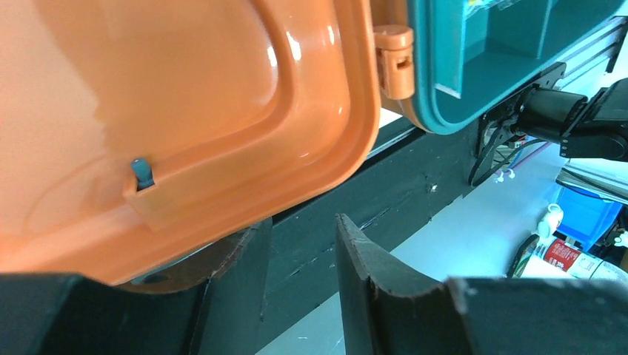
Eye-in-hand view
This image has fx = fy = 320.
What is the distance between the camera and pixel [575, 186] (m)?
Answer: Approx. 0.681 metres.
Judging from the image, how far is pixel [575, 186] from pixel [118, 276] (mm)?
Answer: Approx. 855 millimetres.
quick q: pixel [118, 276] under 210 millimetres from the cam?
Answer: Yes.
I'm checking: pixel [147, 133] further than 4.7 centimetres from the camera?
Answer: Yes.
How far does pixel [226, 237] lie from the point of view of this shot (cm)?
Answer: Approx. 10.7 centimetres.
